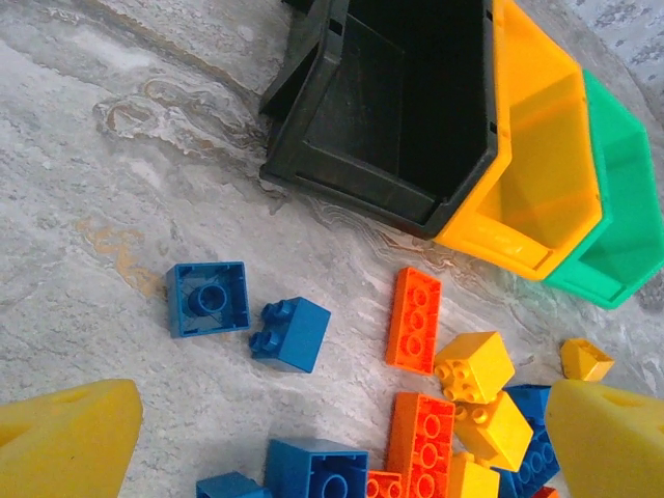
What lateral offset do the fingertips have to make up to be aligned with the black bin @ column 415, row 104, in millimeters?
right by 54
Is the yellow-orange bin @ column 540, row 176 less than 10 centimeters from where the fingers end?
no
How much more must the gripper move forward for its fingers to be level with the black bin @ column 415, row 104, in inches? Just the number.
9.9
